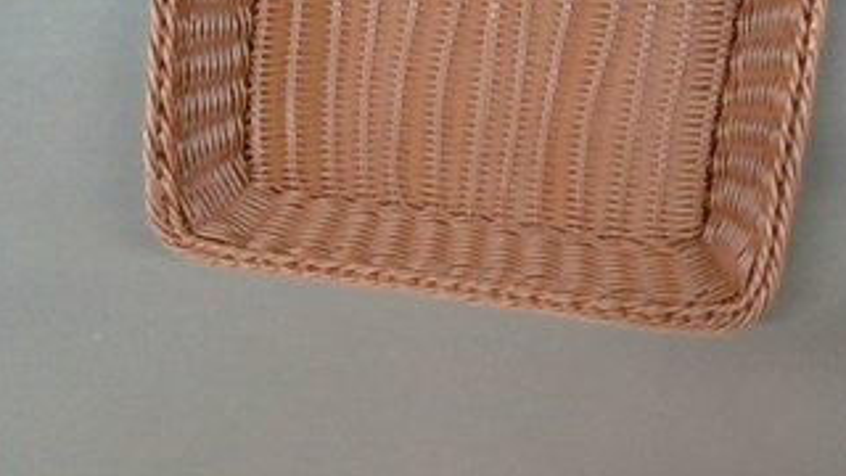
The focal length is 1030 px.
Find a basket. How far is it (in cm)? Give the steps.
Position in the image: (498, 64)
Edges: (153, 15), (810, 109)
Size in pixels = √((810 - 153)² + (109 - 15)²) = 664 px
Real size ≈ 34.5 cm
Distance = focal length × real size / size in pixels = 1030 × 34.5 / 664 = 53.5 cm
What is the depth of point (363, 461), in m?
0.640
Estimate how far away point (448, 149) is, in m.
0.599
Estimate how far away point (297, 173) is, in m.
0.604
